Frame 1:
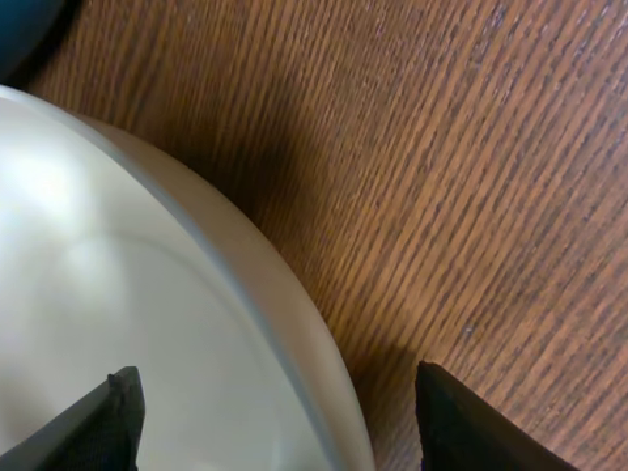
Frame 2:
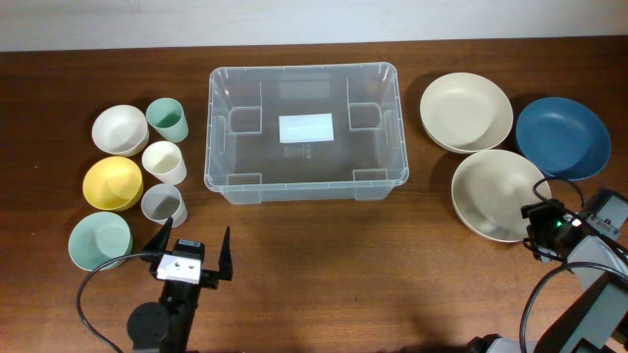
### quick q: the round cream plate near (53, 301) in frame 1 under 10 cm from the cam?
no

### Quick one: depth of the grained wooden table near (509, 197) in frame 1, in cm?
9.5 cm

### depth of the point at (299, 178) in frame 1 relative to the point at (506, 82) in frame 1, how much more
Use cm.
2.1 cm

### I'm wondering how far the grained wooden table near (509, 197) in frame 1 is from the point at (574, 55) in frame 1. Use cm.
2.9 cm

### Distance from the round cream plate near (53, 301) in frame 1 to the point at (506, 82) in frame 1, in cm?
16.1 cm

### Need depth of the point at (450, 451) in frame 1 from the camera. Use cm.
7.2 cm

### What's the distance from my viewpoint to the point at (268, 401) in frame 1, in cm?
12.7 cm

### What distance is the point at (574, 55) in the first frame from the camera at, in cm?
8.5 cm

